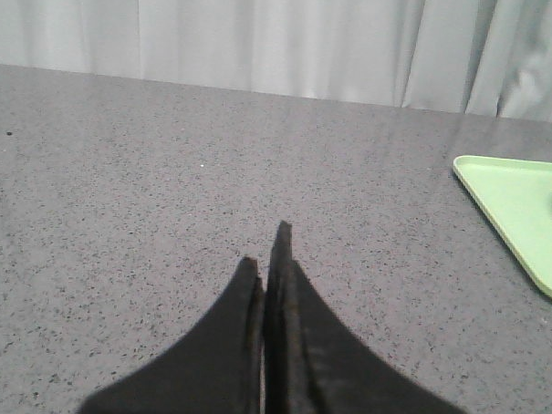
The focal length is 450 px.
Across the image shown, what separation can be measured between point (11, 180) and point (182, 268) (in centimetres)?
21.9

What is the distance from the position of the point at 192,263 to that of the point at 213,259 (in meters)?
0.02

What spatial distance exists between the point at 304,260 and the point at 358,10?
47.0 centimetres

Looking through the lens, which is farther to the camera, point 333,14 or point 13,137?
point 333,14

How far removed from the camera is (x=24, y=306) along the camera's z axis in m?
0.32

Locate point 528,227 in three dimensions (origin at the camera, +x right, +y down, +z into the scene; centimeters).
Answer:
(26.1, 2.1, 46.9)

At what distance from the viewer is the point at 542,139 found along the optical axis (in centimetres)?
70.2

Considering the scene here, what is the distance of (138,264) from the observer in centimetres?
36.3

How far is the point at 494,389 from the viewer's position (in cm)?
29.8

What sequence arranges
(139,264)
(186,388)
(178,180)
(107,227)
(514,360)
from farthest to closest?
(178,180) → (107,227) → (139,264) → (514,360) → (186,388)

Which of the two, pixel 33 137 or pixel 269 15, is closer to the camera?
pixel 33 137

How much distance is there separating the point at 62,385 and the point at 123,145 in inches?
12.87

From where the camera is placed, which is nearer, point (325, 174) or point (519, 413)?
point (519, 413)

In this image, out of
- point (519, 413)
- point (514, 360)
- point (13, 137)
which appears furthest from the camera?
point (13, 137)

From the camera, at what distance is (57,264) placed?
1.158 ft

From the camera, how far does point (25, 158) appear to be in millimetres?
486

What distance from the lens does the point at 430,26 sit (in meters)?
0.69

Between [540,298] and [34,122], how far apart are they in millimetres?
586

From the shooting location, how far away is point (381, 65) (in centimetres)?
72.7

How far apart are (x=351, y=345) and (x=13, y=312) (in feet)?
1.00

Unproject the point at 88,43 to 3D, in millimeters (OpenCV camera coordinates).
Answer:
(-302, -264, 716)

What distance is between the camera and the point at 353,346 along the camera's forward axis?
0.08m

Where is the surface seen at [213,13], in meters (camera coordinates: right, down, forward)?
(-0.097, -0.302, 0.689)
